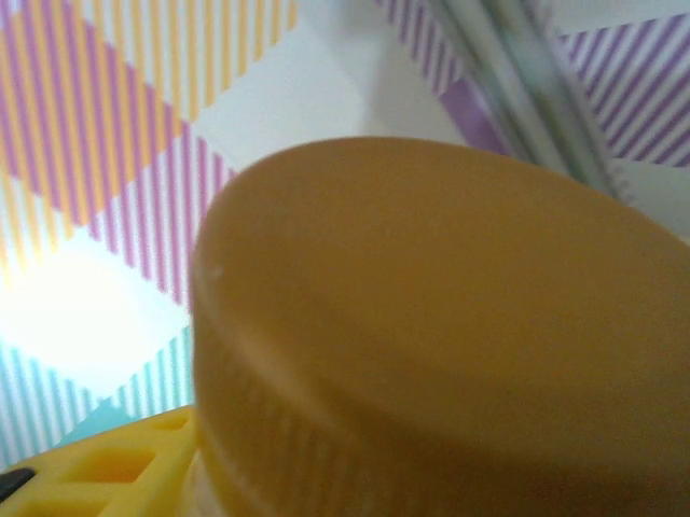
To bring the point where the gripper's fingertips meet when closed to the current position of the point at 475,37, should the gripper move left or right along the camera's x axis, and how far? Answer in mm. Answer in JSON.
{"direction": "right", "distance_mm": 77}

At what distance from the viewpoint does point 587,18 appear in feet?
0.69

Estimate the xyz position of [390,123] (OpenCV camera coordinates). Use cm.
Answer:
(3.2, -8.7, 26.8)

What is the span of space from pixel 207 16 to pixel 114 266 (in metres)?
0.15

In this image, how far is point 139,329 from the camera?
0.28 m

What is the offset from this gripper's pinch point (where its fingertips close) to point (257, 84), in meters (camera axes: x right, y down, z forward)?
(-0.049, -0.135, 0.148)

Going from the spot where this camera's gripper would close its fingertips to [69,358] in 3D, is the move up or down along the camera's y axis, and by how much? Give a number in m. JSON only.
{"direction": "down", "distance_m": 0.028}

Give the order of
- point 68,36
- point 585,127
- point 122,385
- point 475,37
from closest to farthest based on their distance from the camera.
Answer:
point 68,36 → point 475,37 → point 585,127 → point 122,385

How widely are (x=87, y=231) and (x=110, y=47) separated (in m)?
0.10

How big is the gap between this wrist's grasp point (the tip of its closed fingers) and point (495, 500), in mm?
49

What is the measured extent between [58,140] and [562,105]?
29.2 cm

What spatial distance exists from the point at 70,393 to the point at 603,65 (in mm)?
378

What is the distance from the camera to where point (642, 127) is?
232mm

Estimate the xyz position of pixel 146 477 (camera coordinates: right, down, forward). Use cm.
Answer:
(-2.8, 3.1, 6.0)

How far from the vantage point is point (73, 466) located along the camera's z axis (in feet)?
0.20

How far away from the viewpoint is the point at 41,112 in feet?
0.72

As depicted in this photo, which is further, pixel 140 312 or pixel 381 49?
pixel 140 312

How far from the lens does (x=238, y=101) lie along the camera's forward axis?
0.792ft

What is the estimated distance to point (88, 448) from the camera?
0.221 feet

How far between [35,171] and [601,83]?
1.034 feet

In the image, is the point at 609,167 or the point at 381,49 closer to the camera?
the point at 381,49

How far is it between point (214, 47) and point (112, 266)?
0.14 metres

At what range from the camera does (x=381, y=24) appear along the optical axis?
24.5cm

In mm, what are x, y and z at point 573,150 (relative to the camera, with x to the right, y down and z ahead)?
(152, -72, 274)

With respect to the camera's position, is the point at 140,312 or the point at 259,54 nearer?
the point at 259,54

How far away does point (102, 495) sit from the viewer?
0.06 m

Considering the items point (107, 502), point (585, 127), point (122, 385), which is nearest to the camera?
point (107, 502)
